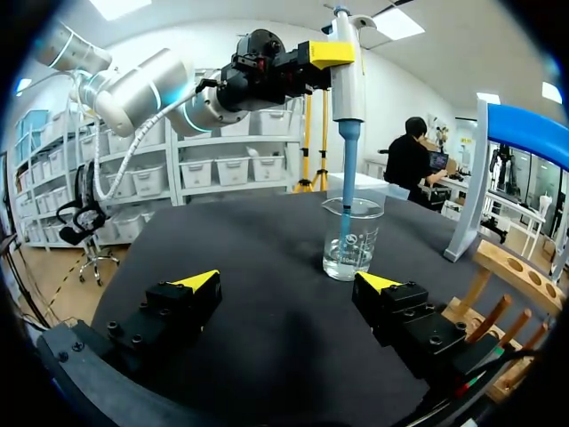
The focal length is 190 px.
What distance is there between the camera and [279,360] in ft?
0.347

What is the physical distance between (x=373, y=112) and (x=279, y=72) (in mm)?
2926

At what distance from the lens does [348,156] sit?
0.161 m

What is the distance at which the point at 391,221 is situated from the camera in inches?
13.68

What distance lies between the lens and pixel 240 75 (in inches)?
7.06

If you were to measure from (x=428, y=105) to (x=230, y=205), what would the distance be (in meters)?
4.620

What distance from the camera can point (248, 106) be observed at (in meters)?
0.222

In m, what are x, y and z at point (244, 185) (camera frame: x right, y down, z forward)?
(-0.387, -0.196, 1.609)

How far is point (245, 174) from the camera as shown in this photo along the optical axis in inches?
61.37

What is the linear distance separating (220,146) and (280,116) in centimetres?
71.7

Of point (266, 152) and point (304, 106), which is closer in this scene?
point (304, 106)

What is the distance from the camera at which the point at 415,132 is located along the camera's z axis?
4.104ft

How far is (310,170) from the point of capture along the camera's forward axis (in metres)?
2.287

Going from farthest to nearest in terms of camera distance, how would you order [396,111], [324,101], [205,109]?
[396,111], [324,101], [205,109]

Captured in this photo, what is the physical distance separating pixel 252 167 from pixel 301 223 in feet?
4.589

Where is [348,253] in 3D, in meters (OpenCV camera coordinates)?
(0.062, 0.047, 0.182)

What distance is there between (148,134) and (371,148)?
2848mm

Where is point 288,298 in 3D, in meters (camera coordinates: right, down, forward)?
(0.000, 0.090, 0.172)

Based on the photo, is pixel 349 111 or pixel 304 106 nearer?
pixel 349 111

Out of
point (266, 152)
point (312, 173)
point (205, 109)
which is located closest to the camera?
point (205, 109)

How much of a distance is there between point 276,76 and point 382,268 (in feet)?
0.860

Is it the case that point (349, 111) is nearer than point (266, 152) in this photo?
Yes

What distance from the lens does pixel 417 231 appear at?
297 mm
